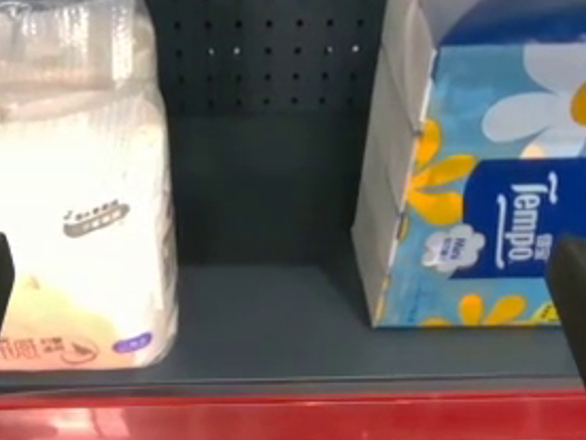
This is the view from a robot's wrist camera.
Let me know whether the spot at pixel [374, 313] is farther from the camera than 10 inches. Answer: yes
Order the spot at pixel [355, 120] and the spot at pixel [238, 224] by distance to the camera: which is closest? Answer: the spot at pixel [238, 224]
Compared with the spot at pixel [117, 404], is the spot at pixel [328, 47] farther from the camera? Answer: yes
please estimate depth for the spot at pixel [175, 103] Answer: ~23.6 inches
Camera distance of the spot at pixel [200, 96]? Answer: ~23.7 inches
